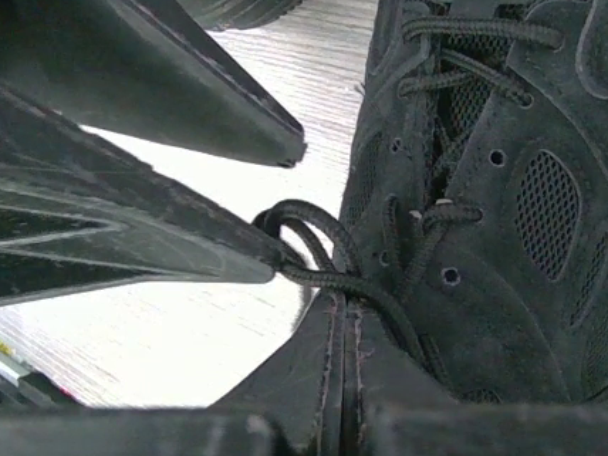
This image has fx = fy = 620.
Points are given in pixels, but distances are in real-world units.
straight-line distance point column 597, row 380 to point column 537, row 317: 0.03 m
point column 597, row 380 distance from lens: 0.16 m
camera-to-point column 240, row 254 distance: 0.13 m
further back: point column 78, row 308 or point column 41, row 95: point column 78, row 308
